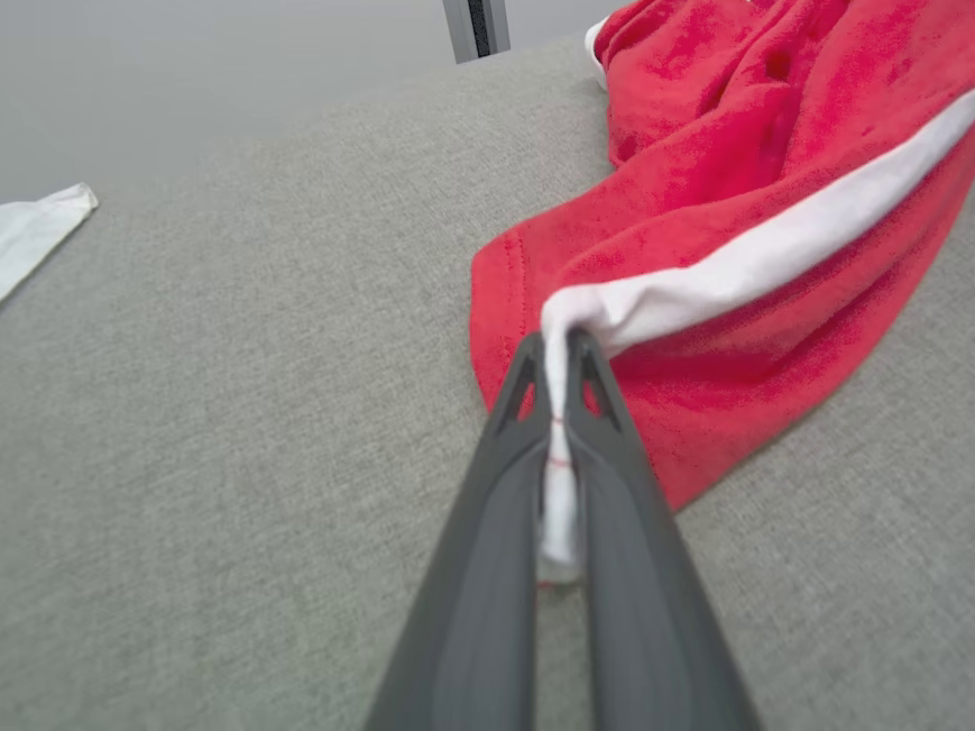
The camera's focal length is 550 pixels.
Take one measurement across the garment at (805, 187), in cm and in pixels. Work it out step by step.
Physical span ≈ 13.5 cm
Endpoints: (606, 73), (931, 260)
Span in pixels = sqrt((931 - 606)^2 + (260 - 73)^2) = 375 px
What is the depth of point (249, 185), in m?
0.252
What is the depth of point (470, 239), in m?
0.198
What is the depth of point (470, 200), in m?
0.216
